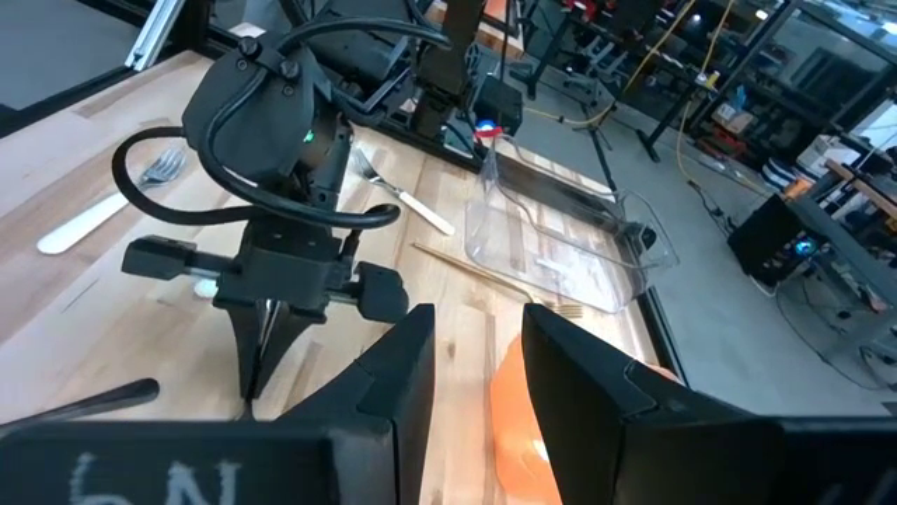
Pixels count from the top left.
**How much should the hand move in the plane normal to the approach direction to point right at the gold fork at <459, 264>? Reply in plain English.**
The sideways and vertical offset from the gripper's axis to the gold fork at <459, 264> is 0.001 m right and 0.153 m down.

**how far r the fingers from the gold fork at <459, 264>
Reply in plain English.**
The gap between the jaw tips and the gold fork at <459, 264> is about 0.436 m.

